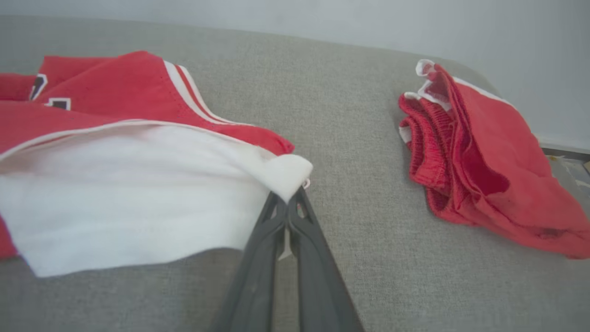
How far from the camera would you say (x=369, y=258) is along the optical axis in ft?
0.526

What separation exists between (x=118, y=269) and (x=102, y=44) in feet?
0.841

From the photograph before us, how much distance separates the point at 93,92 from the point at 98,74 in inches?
0.46

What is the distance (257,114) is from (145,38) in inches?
7.36

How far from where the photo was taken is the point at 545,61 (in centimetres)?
46.4

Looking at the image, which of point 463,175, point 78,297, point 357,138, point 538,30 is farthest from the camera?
point 538,30

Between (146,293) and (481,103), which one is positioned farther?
(481,103)

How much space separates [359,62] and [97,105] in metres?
0.281

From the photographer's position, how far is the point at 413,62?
32.5 centimetres

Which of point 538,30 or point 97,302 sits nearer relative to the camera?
point 97,302

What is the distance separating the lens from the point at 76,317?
0.403 ft

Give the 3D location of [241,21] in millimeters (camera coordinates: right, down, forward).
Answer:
(-105, -305, 422)

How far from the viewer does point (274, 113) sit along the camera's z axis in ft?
0.705

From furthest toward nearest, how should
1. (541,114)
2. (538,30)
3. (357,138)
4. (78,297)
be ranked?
(541,114), (538,30), (357,138), (78,297)

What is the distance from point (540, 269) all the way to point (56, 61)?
396 mm

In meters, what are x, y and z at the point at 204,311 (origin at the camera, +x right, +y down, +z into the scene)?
(-0.055, 0.077, 0.133)

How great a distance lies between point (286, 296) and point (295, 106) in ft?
0.555

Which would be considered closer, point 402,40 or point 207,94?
point 207,94

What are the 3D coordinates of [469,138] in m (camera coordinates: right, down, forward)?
(0.126, -0.033, 0.163)

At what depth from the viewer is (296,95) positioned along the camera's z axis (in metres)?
0.234

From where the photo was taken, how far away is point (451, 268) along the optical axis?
16.6cm

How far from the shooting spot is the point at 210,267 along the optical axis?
5.68 inches

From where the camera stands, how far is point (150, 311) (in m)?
0.130
